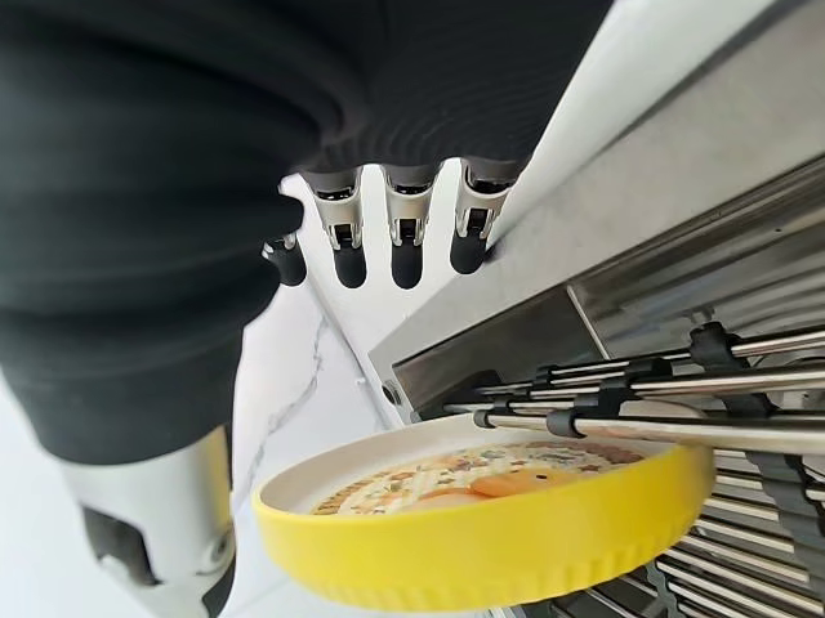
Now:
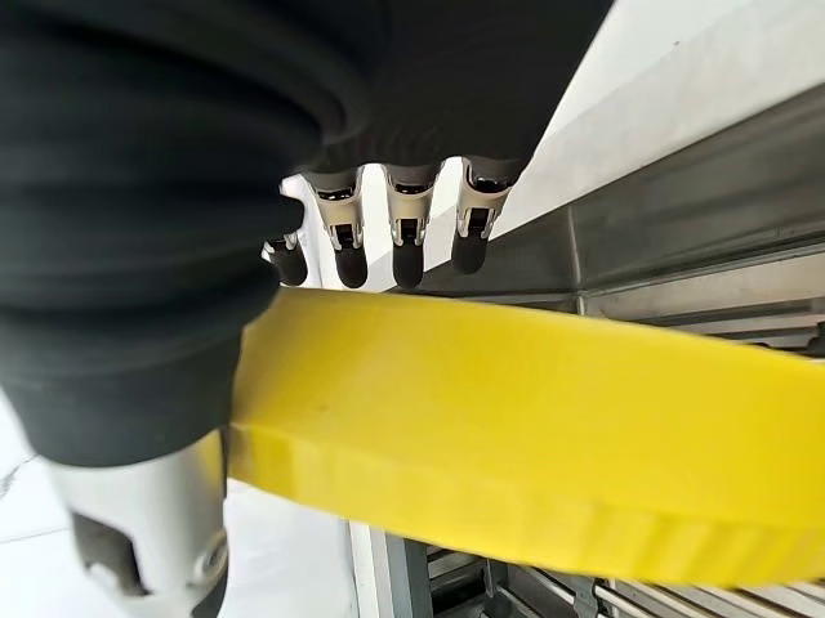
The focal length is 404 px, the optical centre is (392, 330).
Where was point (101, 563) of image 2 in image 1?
on the gripper
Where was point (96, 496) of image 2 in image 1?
on the gripper
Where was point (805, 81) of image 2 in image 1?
[565, 262]
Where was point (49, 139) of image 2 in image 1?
on the gripper
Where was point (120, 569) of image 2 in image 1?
on the gripper
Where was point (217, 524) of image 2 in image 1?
on the gripper
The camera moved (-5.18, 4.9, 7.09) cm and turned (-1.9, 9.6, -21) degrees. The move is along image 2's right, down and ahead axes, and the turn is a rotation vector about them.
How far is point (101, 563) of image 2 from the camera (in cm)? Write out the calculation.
Match in image 1: it moves with the camera, so can't triangulate
Depth ~ 6.9 cm
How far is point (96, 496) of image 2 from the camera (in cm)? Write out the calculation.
Match in image 1: it moves with the camera, so can't triangulate
Depth ~ 6.3 cm
